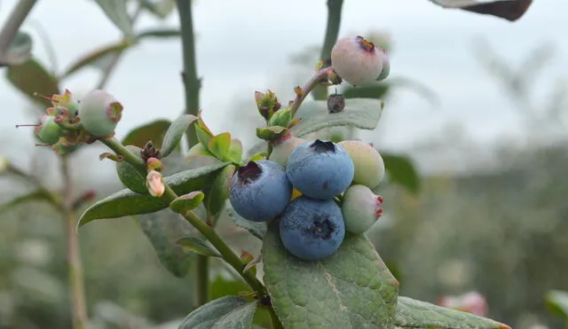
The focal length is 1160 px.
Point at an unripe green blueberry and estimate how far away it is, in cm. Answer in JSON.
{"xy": [357, 60], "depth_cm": 28.7}
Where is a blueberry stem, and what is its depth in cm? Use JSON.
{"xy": [193, 219], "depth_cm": 28.1}
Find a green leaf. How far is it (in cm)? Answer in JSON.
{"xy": [149, 201], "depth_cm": 28.9}
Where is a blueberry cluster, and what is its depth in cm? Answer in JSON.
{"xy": [312, 194], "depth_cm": 26.8}
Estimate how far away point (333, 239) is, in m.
0.268
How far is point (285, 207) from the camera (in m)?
0.274
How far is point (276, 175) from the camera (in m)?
0.270
